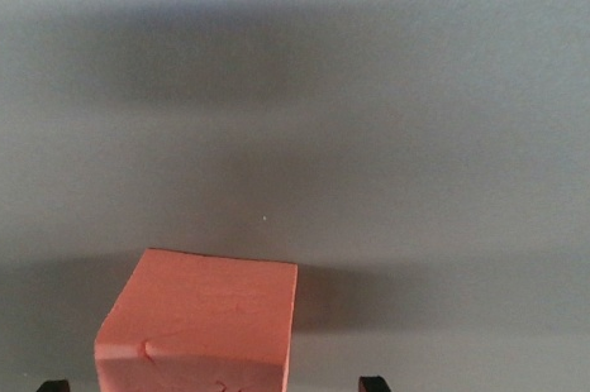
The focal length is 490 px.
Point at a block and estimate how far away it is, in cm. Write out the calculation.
Location: (191, 343)
Edge pixels: (95, 359), (286, 375)
Span in pixels = sqrt((286 - 95)^2 + (375 - 359)^2) = 192 px
Real span: about 6.0 cm
Distance = focal length * real span / span in pixels = 490 * 6.0 / 192 = 15.3 cm
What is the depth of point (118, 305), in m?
0.17
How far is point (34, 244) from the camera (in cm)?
19.7
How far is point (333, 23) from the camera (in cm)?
14.8
